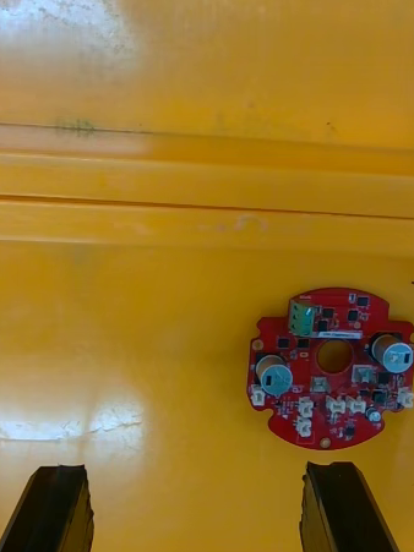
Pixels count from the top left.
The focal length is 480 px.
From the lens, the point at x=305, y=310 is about 0.246 m away.
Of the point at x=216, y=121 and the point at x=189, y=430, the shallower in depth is the point at x=216, y=121.
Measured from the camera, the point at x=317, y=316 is 0.254 m away.
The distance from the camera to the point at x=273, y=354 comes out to 0.256 m.
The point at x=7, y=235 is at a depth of 0.169 m.
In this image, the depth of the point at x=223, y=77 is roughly 0.215 m.
